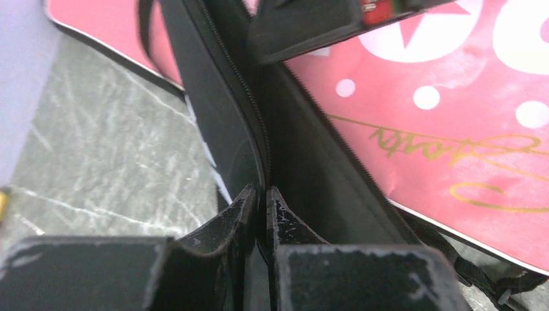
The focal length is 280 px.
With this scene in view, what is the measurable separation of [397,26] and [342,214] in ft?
0.507

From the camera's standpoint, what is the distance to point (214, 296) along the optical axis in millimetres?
56

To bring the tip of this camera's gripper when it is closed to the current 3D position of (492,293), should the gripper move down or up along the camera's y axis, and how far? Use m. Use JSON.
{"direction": "down", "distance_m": 0.079}

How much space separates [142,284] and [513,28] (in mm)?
268

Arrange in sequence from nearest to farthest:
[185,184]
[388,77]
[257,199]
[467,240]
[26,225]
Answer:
1. [257,199]
2. [467,240]
3. [388,77]
4. [185,184]
5. [26,225]

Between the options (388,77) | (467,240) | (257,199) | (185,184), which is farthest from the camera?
(185,184)

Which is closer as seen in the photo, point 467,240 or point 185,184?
point 467,240

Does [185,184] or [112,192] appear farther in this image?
[112,192]

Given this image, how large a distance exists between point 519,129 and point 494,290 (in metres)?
0.114

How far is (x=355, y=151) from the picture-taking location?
22.6 centimetres

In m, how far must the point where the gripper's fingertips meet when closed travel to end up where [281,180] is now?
0.044

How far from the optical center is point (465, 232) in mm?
194

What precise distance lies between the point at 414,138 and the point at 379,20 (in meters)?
0.147

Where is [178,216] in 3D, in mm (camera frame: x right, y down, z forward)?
(-103, 64, 302)

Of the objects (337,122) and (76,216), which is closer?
(337,122)

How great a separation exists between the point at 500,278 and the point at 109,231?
1.263 ft

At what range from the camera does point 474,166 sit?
0.196 meters

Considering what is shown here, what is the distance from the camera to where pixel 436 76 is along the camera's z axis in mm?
208

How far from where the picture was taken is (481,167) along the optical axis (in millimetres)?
194

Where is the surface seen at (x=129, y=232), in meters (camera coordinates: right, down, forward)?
(-0.167, 0.087, 0.321)

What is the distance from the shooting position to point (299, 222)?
0.307 ft

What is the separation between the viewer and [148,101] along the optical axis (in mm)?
331

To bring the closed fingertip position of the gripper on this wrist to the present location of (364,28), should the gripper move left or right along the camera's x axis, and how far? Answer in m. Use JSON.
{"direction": "right", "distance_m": 0.036}

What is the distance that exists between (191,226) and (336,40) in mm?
248

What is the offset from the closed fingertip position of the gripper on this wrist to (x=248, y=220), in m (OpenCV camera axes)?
(-0.004, 0.008, -0.038)

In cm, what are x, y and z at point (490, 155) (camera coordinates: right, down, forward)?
(15.1, -0.1, 19.3)

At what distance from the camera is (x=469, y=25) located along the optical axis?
204 mm
